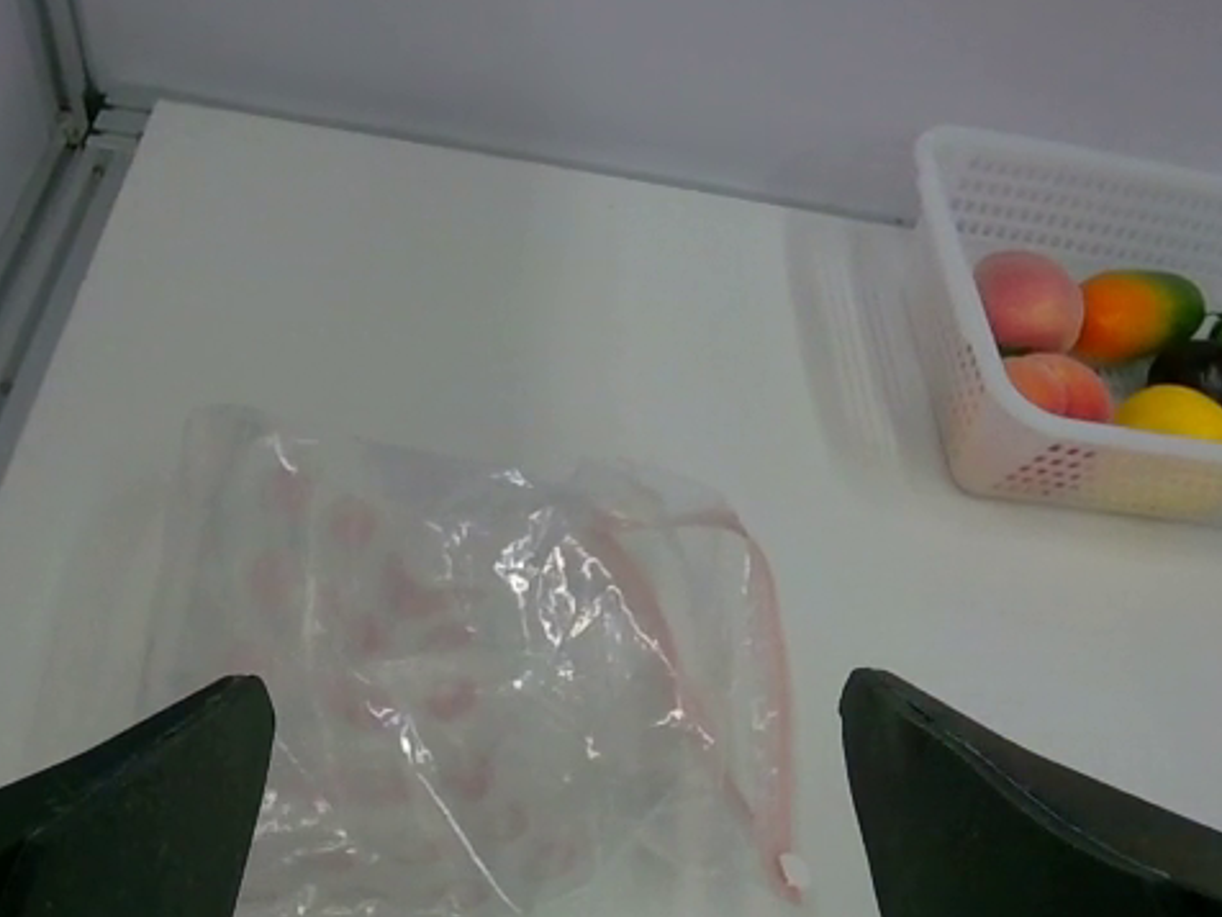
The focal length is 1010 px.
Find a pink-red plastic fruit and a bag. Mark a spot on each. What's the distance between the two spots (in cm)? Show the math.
Pink-red plastic fruit: pixel (1033, 299), depth: about 61.8 cm
Bag: pixel (524, 676), depth: about 49.4 cm
Offset across the image: about 38.3 cm
Depth offset = 61.8 - 49.4 = 12.4 cm
Total distance = sqrt(offset across the image^2 + depth offset^2) = sqrt(38.3^2 + 12.4^2) = 40.3 cm
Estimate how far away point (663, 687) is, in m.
0.498
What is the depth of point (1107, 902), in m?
0.078
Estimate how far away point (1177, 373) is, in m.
0.636
